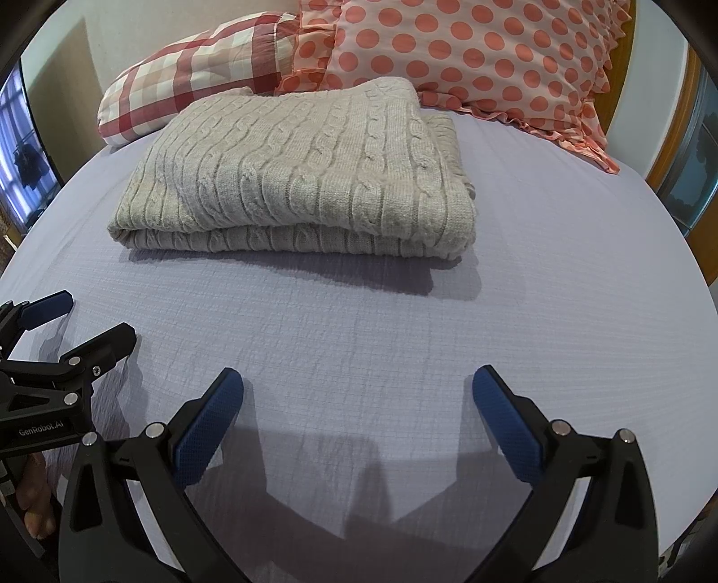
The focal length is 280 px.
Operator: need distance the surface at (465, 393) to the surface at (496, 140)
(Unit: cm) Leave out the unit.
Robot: 27.7
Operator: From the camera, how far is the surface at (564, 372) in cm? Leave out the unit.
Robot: 11.1
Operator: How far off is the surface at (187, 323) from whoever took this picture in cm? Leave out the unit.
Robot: 12.8
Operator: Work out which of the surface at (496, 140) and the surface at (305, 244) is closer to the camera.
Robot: surface at (305, 244)
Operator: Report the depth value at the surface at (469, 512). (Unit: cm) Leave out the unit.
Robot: 8.1
